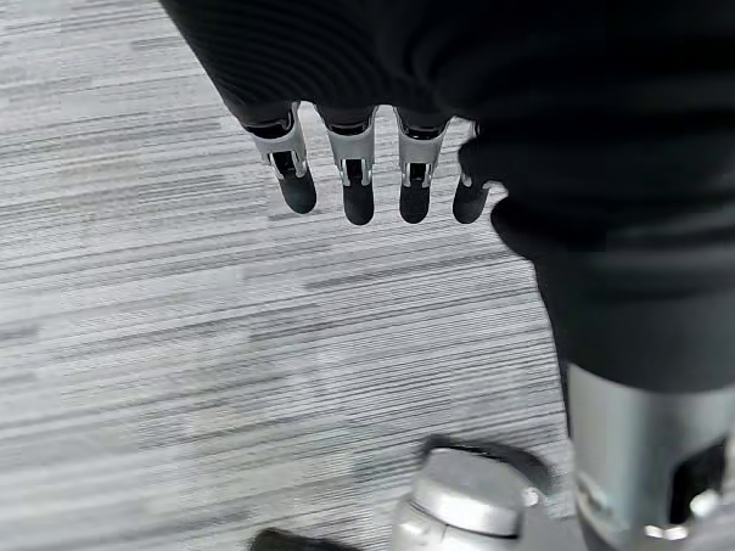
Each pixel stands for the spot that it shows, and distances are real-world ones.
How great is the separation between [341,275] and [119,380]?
338mm

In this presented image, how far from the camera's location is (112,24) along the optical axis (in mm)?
664

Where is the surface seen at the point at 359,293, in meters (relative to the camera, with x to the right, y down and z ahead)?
(-0.011, 0.027, 0.556)

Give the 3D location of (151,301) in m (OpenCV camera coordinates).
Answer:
(-0.311, 0.038, 0.562)

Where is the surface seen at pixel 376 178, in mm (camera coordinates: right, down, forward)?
(15, -149, 594)

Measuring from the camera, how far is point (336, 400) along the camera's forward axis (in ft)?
1.72

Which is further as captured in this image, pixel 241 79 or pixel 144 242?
pixel 144 242

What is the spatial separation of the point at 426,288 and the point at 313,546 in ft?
1.23

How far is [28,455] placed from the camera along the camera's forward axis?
518 millimetres

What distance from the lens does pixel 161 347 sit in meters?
0.55

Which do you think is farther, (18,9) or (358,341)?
(18,9)

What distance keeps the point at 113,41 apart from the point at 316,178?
41.4 centimetres

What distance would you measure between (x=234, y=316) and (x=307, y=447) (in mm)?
210

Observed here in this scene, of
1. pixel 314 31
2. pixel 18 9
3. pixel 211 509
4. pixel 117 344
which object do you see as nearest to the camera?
pixel 314 31

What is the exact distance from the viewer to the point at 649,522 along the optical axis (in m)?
0.08

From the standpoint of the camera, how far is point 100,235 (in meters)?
0.59

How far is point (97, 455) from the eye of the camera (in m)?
0.52

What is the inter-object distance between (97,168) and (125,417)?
378 millimetres

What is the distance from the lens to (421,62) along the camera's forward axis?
64 millimetres

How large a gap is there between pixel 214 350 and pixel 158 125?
36.7 centimetres

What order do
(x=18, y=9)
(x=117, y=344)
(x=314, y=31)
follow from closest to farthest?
(x=314, y=31) < (x=117, y=344) < (x=18, y=9)

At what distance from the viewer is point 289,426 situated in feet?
1.70

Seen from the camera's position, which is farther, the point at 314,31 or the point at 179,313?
the point at 179,313
